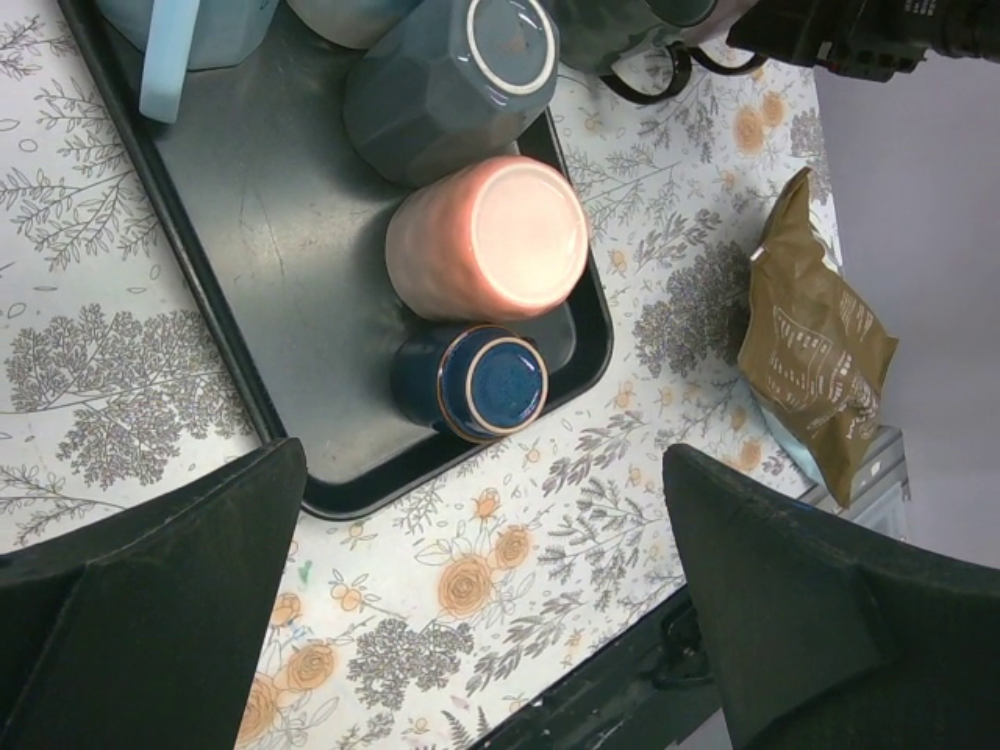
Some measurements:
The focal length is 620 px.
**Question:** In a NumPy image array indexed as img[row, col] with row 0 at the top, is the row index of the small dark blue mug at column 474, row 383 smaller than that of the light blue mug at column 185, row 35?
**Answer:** no

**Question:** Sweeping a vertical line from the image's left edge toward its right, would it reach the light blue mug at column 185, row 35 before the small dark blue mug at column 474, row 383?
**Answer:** yes

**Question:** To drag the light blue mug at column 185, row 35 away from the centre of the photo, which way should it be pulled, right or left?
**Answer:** left

